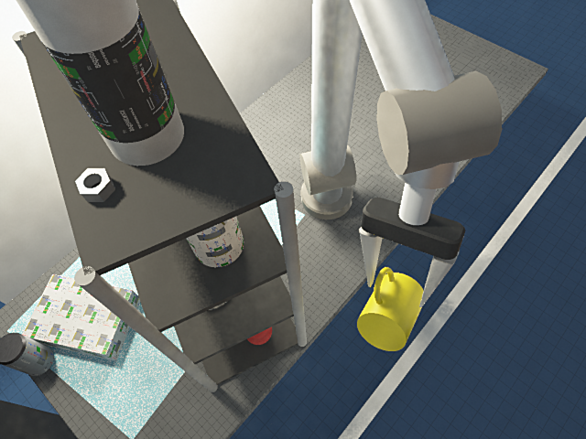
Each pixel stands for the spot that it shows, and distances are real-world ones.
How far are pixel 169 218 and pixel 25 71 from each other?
0.826m

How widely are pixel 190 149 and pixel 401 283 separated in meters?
0.434

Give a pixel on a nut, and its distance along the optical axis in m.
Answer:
(92, 179), 0.495 m

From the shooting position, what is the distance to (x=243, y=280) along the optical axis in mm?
654

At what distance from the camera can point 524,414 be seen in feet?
5.063

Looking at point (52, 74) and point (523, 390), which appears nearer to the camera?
point (52, 74)

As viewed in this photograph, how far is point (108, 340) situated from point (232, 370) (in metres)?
0.276

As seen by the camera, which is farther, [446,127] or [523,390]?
[523,390]

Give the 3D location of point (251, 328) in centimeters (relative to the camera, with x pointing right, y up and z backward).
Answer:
(-7.6, -19.9, -82.5)

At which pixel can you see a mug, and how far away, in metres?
[391,311], 0.722 metres

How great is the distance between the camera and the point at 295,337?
1018 mm

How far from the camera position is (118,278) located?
1124mm

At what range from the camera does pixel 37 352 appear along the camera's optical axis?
96.9cm

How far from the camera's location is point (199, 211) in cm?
47.6

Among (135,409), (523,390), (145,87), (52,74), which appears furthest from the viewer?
(523,390)

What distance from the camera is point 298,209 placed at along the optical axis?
1.197m

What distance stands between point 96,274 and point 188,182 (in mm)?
133

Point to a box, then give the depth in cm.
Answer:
[78,320], 101.1 cm

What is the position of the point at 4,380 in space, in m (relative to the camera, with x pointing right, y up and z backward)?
(-1.075, -0.598, -1.689)

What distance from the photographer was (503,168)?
80.61 inches

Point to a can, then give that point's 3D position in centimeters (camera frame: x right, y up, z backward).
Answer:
[25,354], at (-54.8, -27.6, -92.9)
